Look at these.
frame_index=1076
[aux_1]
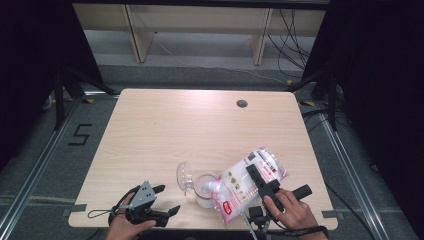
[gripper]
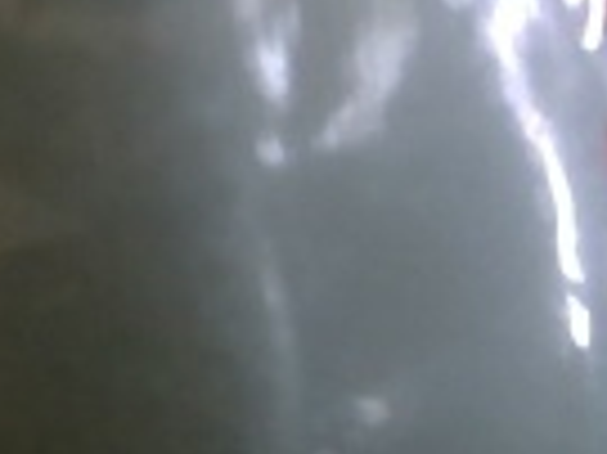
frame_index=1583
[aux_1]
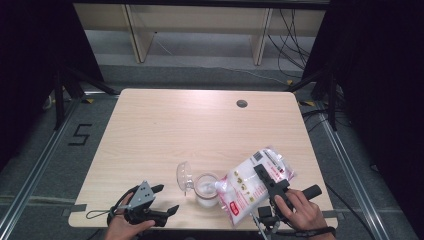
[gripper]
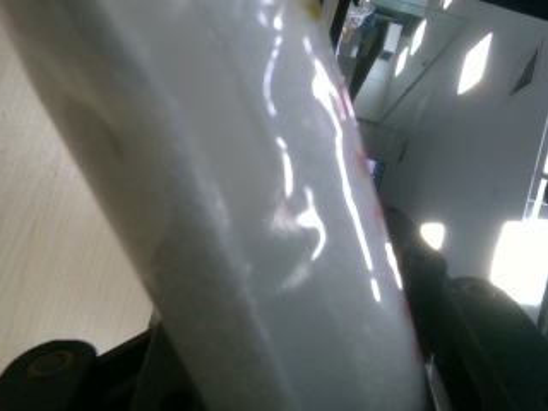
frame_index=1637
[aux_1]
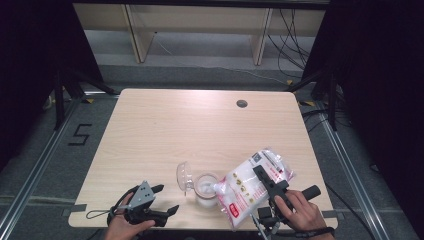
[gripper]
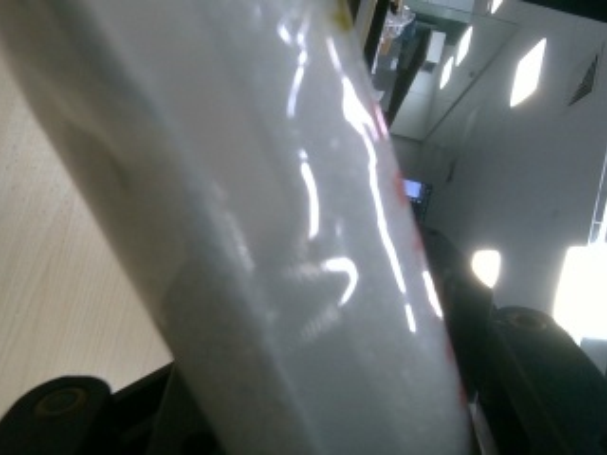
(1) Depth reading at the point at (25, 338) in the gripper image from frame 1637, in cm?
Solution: 26.0 centimetres
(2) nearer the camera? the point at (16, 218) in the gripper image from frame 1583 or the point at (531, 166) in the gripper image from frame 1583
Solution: The point at (16, 218) in the gripper image from frame 1583
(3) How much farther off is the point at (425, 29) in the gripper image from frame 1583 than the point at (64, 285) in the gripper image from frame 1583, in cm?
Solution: 121.0 centimetres
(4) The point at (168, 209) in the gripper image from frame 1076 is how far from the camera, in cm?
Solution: 5.3 centimetres
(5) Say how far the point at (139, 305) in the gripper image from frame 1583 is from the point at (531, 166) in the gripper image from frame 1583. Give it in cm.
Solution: 105.9 centimetres
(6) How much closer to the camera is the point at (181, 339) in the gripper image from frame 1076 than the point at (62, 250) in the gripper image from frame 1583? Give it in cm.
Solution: 24.3 centimetres
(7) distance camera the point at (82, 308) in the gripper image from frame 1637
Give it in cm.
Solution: 31.1 centimetres
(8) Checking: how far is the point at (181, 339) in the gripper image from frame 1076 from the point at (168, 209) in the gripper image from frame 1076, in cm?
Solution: 0.8 centimetres
